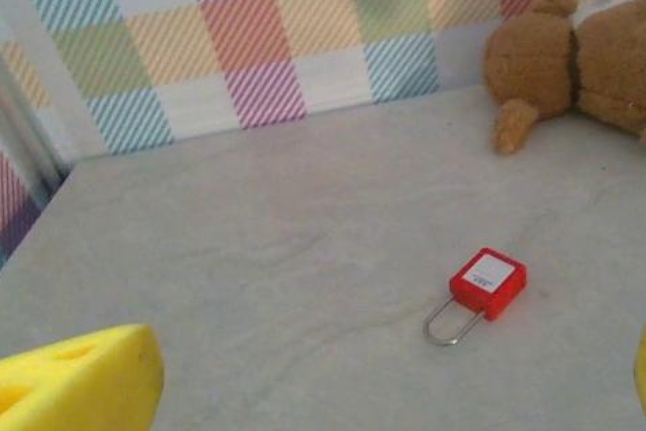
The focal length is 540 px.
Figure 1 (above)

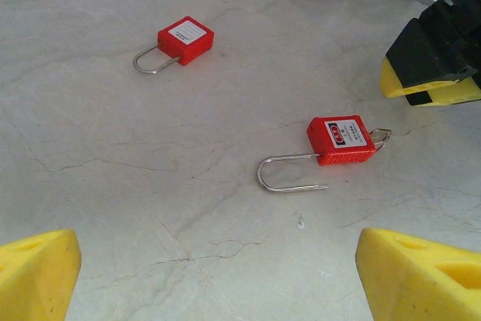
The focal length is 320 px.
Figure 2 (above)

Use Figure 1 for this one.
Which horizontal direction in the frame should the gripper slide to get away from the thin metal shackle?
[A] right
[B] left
[B]
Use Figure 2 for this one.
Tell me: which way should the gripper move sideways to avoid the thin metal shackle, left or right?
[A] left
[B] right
[B]
